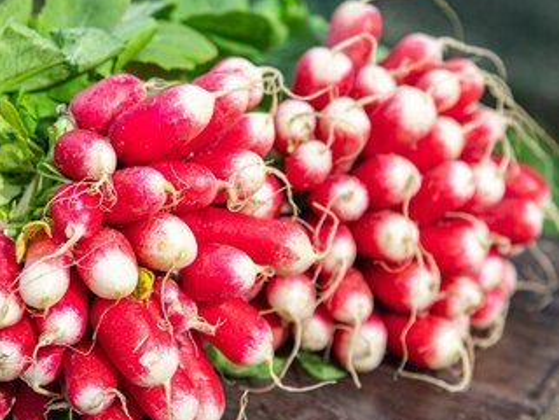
Physically, the red radish seen at column 255, row 238 is about 5.3 cm in length.
Measured in 3D, the distance from the red radish seen at column 255, row 238 to the bunch of radish seen at column 241, row 237 is 0.5 cm.
